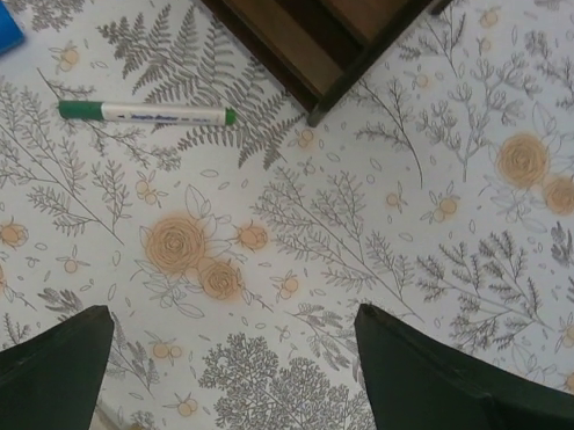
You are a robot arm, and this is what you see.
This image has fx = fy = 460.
(1) The dark brown wooden organiser at <318, 28>, relative to the gripper: left side or right side?
Solution: Right
(2) how far do I still have to push forward to be even with the dark brown wooden organiser at <318, 28>
Report lengths in inches.
Solution: 8.2 in
